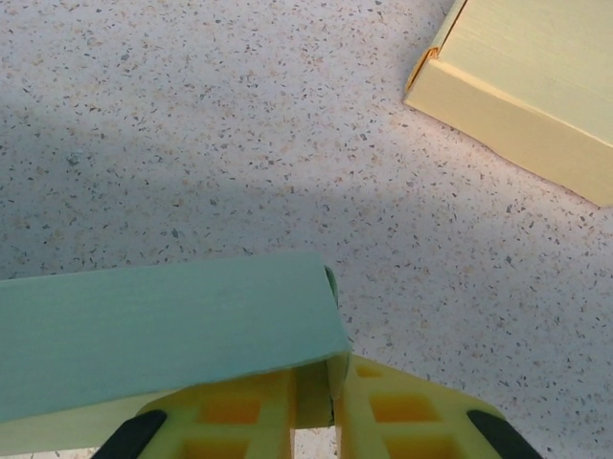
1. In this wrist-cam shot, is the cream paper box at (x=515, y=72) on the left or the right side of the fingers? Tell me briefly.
Going by the photo, right.
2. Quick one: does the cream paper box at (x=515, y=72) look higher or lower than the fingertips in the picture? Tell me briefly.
The cream paper box at (x=515, y=72) is higher in the picture.
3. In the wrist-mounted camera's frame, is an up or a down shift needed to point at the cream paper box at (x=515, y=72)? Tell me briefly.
Should be up.
